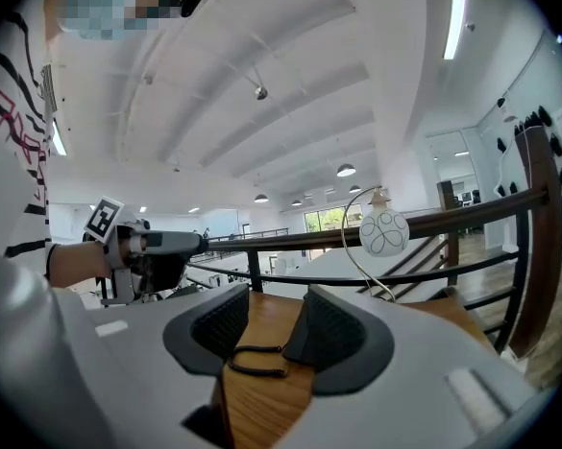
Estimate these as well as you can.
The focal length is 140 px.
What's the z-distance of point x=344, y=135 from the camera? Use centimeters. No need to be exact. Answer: about 397 centimeters
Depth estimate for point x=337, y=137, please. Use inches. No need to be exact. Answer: about 160 inches
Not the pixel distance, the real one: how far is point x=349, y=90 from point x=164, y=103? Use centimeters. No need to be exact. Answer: about 413 centimeters
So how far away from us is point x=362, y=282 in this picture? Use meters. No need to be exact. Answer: about 0.56 meters
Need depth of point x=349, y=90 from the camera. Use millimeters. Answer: about 2419 millimeters
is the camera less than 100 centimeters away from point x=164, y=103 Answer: nope
